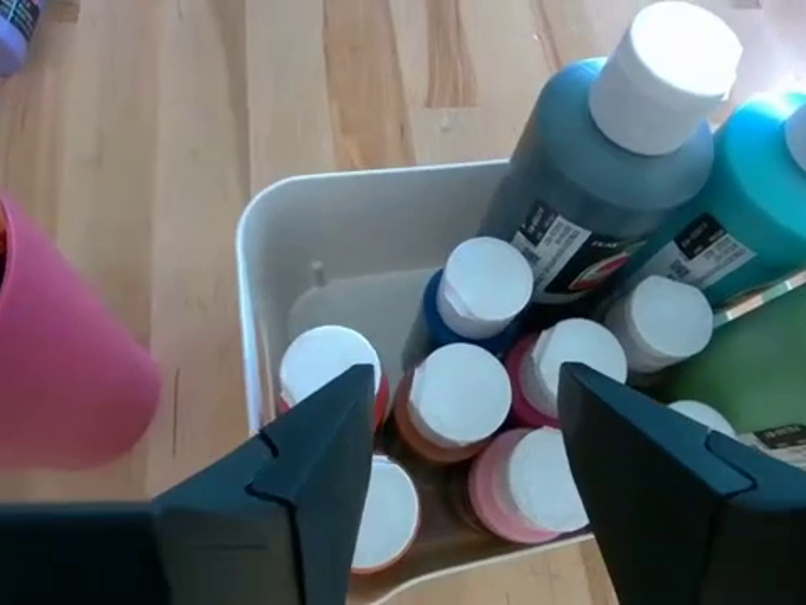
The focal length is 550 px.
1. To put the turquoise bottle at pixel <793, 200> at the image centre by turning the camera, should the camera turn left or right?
right
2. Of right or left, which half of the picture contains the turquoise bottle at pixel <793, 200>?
right
